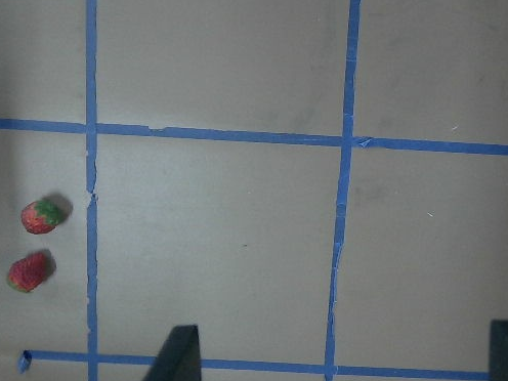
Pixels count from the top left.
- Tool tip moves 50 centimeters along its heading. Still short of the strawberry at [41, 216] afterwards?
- no
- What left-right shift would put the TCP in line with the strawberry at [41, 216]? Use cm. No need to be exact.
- 26 centimeters to the left
